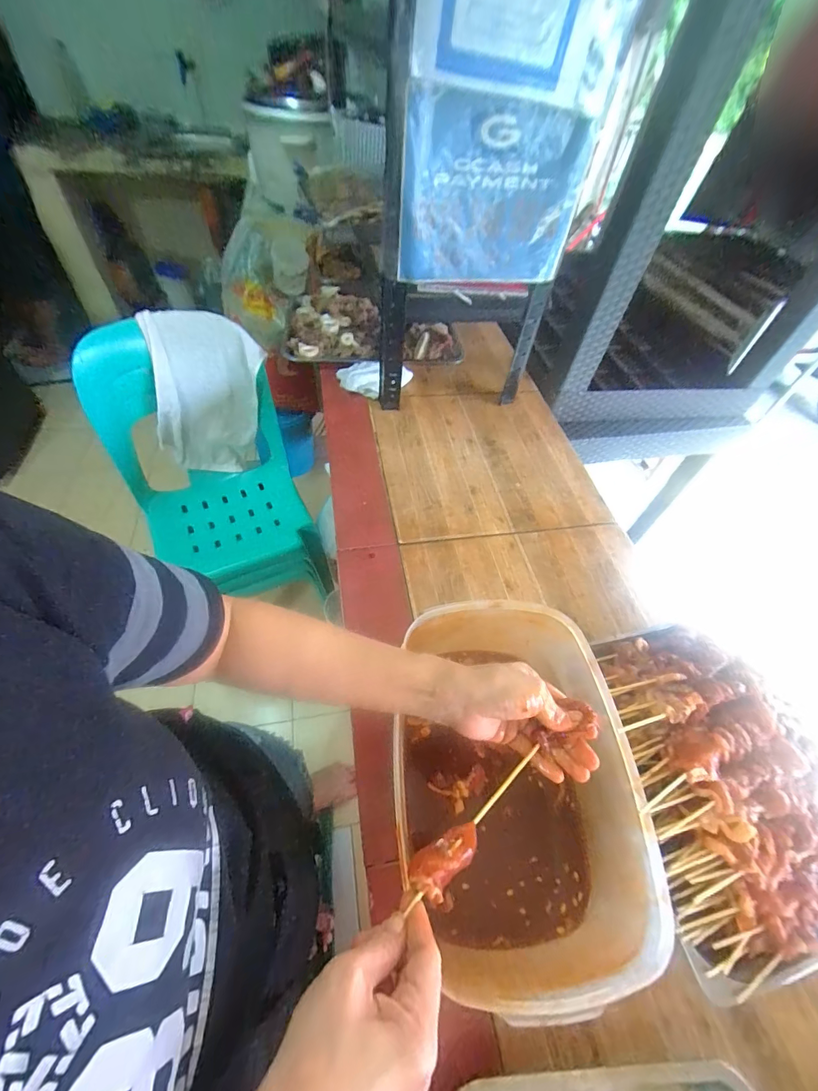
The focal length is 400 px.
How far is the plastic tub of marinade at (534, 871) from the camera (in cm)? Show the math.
Edge pixels: (456, 602), (575, 1022)
Actual size ≈ 45.2 cm
Size in the image = sqrt((575 - 456)^2 + (1022 - 602)^2) = 437 px
Distance = focal length * actual size / size in the image = 400 * 45.2 / 437 = 41.4 cm
